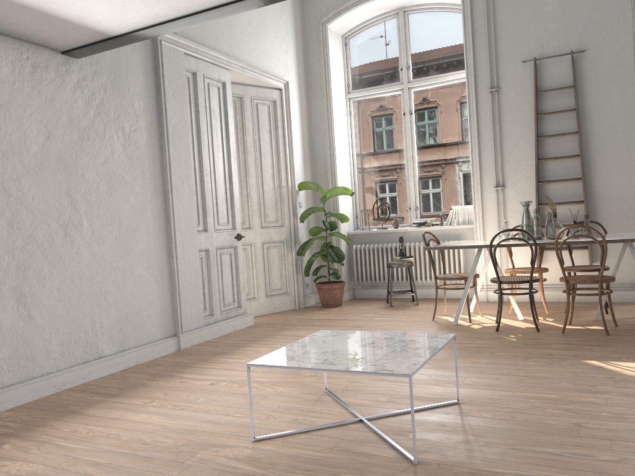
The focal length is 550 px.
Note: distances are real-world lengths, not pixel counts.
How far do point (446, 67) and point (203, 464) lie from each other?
620cm

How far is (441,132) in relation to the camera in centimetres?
733

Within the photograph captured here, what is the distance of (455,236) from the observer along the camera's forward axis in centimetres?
708

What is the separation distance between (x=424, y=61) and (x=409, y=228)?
88.9 inches

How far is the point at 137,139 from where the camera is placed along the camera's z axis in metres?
4.72

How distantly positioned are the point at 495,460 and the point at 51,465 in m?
2.05

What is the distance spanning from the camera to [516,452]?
2429mm

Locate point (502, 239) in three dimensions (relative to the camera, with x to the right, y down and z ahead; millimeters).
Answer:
(1635, -28, 4857)

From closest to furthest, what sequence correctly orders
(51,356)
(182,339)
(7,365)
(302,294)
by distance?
(7,365) → (51,356) → (182,339) → (302,294)

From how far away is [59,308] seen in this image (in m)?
3.96

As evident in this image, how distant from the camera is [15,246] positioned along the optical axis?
3.69 meters

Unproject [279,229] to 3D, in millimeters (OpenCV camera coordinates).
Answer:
(-473, -165, 6931)

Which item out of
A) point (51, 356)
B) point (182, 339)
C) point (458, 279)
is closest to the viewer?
point (51, 356)

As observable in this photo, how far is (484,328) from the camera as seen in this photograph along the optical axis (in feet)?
16.8

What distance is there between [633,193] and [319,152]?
3838 mm

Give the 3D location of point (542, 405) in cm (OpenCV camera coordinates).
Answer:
(122, 89, 299)

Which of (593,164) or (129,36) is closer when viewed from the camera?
(129,36)

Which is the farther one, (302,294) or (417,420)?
(302,294)

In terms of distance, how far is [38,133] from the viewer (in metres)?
3.88

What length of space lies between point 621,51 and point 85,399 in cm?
614

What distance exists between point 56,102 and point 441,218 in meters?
4.77

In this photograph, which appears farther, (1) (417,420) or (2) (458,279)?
(2) (458,279)

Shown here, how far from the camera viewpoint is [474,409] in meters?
3.00
